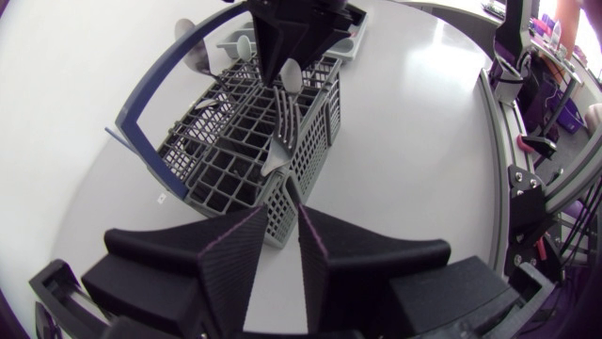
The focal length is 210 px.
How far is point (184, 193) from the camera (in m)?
0.160
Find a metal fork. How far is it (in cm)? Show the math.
Pixel: (285, 136)
Edge pixels: (272, 132), (298, 136)
Size in pixels = √((298 - 272)² + (136 - 132)²) = 26 px
True size ≈ 2.2 cm
Depth = focal length × true size / size in pixels = 210 × 2.2 / 26 = 17.8 cm
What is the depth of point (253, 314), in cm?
19.7
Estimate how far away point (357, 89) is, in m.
0.374
